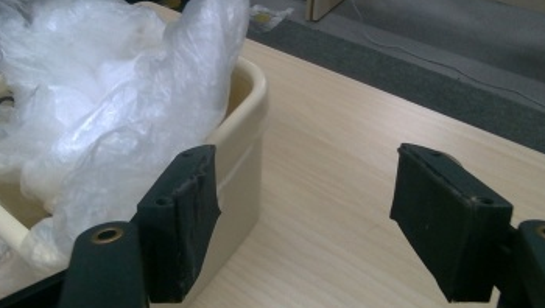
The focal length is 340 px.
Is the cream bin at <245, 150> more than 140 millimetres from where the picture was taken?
Yep
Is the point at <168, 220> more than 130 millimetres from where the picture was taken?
Nope
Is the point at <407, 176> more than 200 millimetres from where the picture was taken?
Nope
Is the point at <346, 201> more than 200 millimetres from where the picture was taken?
Yep
